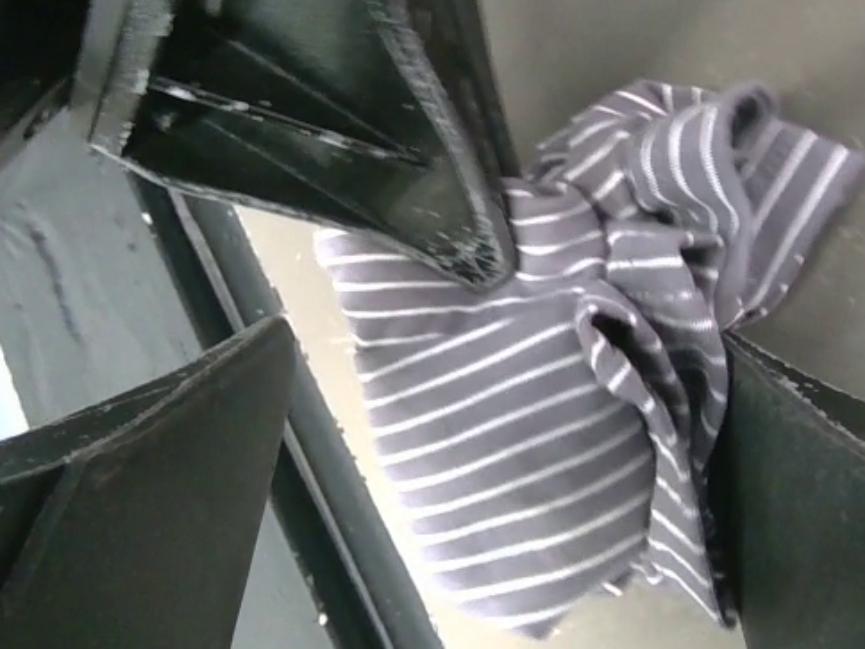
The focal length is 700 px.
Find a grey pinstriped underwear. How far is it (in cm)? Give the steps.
Pixel: (524, 431)
Endpoints: (469, 614), (622, 89)
Span in the image = √((622 − 469)² + (614 − 89)²) = 547 px
Actual span ≈ 11.0 cm
Depth = focal length × actual span ÷ span in the image = 700 × 11.0 ÷ 547 = 14.1 cm
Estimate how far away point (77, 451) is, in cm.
7.9
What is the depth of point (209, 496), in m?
0.105
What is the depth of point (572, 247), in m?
0.139
